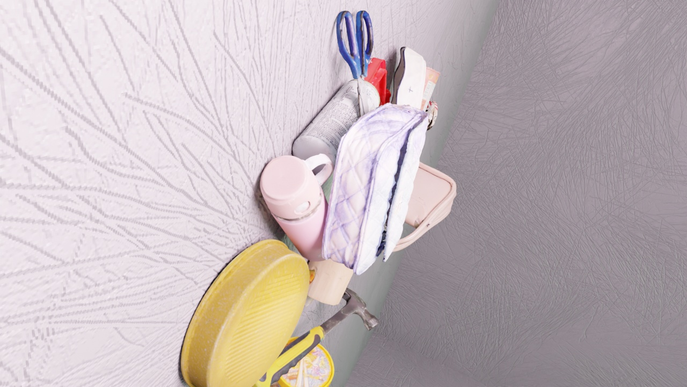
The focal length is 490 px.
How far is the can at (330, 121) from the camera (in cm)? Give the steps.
Opposite edges: (365, 80), (303, 160)
True span across the line of sight ≈ 12.7 cm
Span in the image = sqrt((365 - 303)^2 + (160 - 80)^2) = 101 px
Depth = focal length * true span / span in the image = 490 * 12.7 / 101 = 61.6 cm
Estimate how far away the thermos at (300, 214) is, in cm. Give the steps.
Opposite edges: (319, 153), (309, 261)
True span across the line of sight ≈ 13.3 cm
Span in the image = sqrt((319 - 309)^2 + (261 - 153)^2) = 108 px
Depth = focal length * true span / span in the image = 490 * 13.3 / 108 = 60.3 cm
